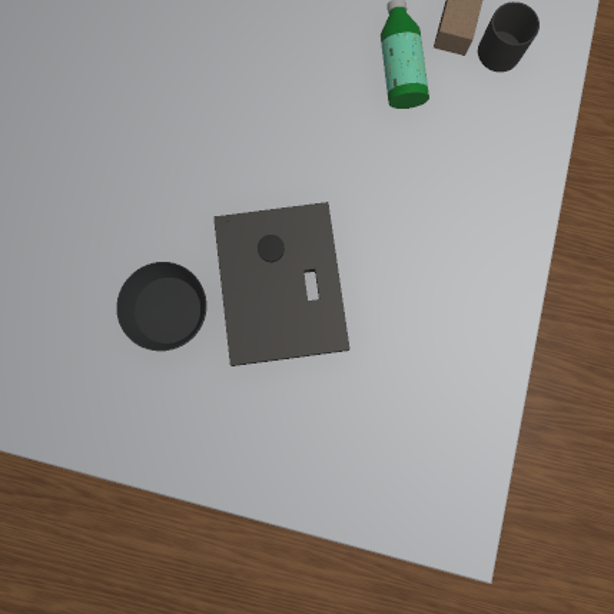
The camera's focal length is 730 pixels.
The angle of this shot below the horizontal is 83 deg.
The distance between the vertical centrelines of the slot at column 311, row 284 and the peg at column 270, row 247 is 3.1 inches.
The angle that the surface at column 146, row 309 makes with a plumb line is 90 deg.
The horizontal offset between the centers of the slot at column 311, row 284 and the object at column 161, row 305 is 8.5 inches.
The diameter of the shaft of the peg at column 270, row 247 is 1.5 inches.
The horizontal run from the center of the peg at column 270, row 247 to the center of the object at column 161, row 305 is 6.9 inches.
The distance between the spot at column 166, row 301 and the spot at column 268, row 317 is 6.1 inches.
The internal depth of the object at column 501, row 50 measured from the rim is 3.3 inches.
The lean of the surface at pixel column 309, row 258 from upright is 90 deg.
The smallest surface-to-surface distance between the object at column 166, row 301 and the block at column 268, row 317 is 0.9 inches.
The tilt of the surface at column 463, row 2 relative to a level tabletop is 0 deg.
